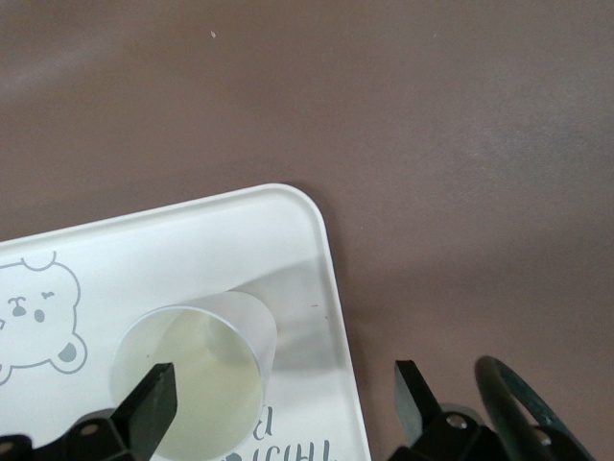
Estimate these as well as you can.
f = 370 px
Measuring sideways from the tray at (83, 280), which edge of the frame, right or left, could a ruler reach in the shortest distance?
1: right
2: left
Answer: 2
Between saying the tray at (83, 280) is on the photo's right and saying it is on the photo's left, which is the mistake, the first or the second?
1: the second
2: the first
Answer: 2
